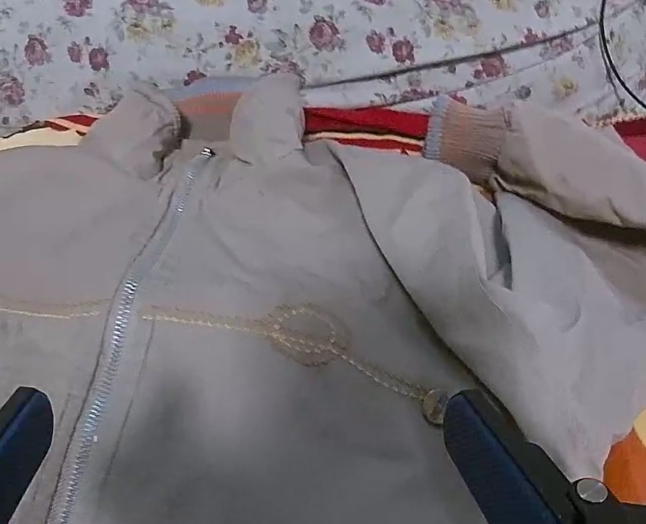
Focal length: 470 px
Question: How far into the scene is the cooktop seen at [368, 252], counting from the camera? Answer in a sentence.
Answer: No cooktop in view, so I can't say.

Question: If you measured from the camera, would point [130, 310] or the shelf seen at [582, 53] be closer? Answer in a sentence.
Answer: There isn't a shelf in this view.

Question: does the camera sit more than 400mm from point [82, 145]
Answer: no

